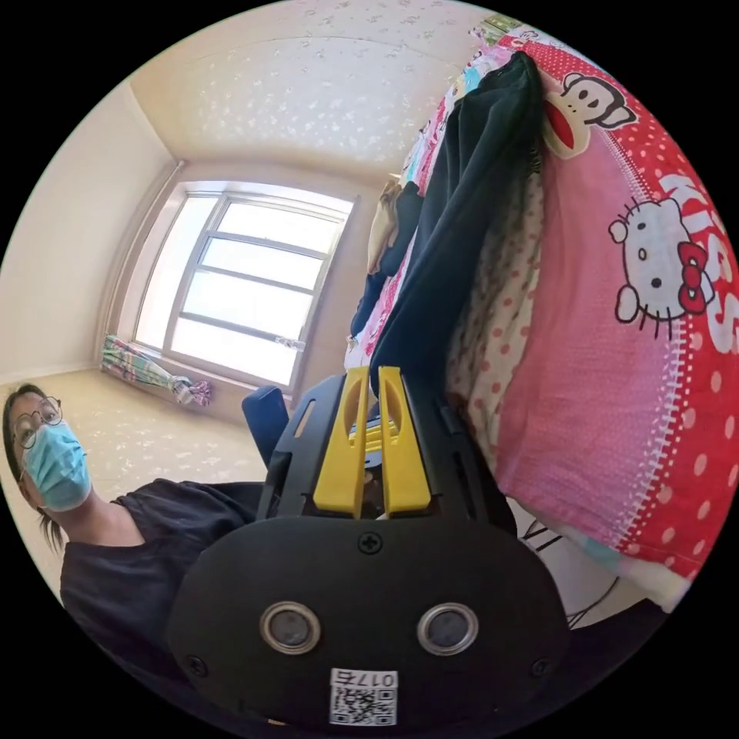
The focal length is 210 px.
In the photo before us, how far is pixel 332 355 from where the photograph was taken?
1700mm

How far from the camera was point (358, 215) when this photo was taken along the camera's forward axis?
5.318ft

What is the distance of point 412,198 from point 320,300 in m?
1.257

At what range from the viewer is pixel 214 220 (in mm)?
1482

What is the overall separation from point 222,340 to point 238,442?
37.64 inches

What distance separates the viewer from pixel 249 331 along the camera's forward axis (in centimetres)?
169.5

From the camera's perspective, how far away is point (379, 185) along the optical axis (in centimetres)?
170.8

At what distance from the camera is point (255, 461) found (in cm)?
118.8

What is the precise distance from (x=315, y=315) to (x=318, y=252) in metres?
0.637

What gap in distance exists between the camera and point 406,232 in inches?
20.61

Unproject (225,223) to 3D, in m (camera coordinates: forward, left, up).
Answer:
(1.534, 1.470, 1.555)

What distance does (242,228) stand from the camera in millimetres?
1586

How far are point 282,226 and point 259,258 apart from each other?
1.290 ft

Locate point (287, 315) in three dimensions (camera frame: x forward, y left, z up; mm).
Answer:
(1761, 733, 545)

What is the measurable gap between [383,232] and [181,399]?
183.2cm

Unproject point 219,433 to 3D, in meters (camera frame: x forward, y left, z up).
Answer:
(1.317, 1.113, -0.405)

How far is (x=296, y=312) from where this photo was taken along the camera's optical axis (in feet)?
5.807

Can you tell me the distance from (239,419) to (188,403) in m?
0.478
